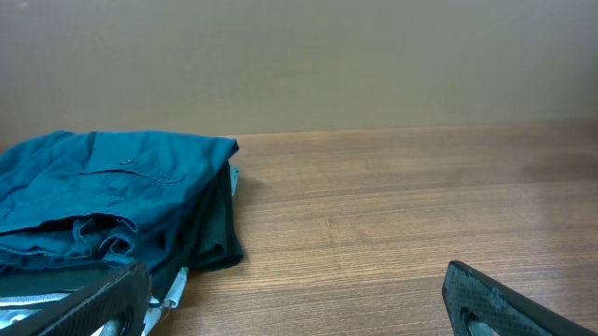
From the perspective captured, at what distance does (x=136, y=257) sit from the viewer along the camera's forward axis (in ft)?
0.787

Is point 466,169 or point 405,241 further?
point 466,169

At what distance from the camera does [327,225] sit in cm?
37.4

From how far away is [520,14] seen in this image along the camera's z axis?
545 millimetres

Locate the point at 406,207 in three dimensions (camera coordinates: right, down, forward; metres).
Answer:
(0.143, 0.052, 0.405)

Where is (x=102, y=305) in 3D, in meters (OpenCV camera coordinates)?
(-0.048, 0.033, 0.072)

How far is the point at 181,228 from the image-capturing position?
0.970 feet

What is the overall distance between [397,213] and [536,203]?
0.649 ft

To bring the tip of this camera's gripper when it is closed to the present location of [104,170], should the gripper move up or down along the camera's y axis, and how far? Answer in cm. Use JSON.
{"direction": "up", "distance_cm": 3.2}

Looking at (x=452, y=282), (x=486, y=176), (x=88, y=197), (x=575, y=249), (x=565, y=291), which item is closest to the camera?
(x=452, y=282)

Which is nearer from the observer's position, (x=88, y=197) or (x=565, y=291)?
(x=88, y=197)

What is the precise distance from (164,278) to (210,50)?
40.8 centimetres

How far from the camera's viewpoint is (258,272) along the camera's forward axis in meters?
0.312

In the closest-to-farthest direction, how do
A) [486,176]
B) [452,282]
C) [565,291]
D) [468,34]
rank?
[452,282] < [565,291] < [486,176] < [468,34]

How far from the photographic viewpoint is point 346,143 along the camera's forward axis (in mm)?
573

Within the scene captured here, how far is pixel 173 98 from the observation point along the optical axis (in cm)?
56.2

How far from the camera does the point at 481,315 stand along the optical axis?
76 millimetres

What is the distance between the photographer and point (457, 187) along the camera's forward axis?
0.444 meters

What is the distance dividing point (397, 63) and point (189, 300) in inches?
20.38

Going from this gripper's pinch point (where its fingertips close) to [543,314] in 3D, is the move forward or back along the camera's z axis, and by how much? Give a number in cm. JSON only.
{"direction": "back", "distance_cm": 3.3}

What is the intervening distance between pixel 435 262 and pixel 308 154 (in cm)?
28.1

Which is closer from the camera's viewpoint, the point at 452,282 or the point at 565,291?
the point at 452,282

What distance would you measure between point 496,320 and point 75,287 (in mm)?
269

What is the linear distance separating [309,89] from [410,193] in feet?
0.907

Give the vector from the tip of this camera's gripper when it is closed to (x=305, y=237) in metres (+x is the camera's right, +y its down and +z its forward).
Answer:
(0.007, 0.047, 0.261)

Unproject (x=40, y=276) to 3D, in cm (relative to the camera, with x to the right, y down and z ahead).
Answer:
(-20.1, 8.4, 23.3)

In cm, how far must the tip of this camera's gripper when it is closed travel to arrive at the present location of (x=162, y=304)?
19.3
